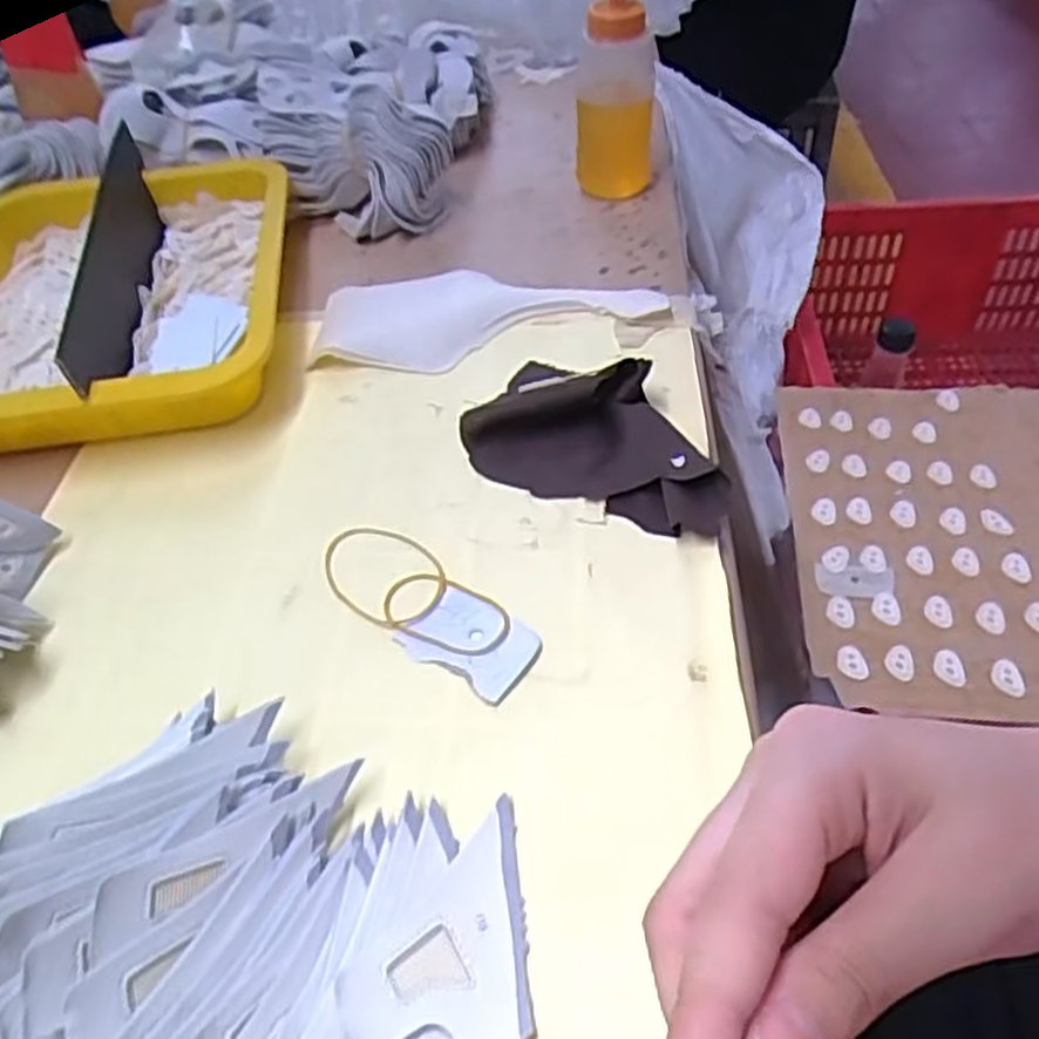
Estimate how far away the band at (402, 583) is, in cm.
37.3
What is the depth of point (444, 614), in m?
0.35
